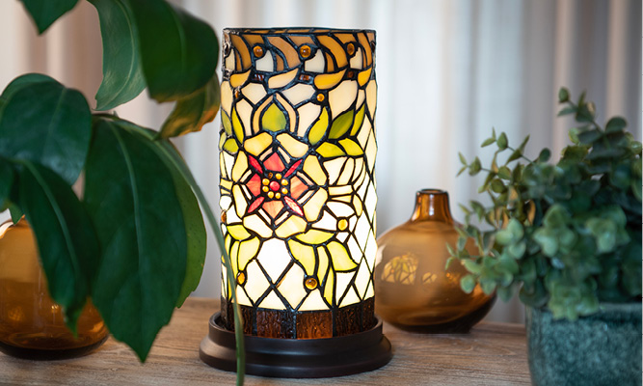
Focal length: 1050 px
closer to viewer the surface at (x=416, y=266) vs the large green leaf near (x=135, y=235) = large green leaf near (x=135, y=235)
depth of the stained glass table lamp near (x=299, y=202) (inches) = 31.8
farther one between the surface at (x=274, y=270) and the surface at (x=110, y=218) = surface at (x=274, y=270)
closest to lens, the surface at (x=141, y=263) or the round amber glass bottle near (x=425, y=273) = surface at (x=141, y=263)
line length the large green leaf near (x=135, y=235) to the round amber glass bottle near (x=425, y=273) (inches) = 12.4
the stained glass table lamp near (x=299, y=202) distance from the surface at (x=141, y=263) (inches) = 6.5
